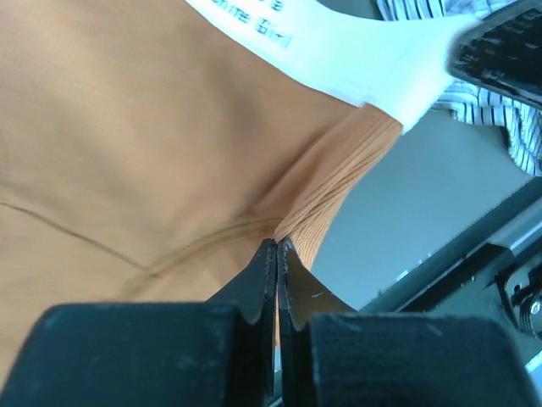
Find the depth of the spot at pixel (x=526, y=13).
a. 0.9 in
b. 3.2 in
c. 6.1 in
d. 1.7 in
b
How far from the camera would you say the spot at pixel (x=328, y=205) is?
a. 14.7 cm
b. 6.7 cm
a
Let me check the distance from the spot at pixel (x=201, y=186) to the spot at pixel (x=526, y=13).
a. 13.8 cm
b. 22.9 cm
a
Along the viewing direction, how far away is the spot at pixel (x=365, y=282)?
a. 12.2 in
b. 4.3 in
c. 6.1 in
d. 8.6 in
d
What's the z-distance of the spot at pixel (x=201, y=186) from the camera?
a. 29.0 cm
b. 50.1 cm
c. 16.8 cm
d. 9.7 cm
c
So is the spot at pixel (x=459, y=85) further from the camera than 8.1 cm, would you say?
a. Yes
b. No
a
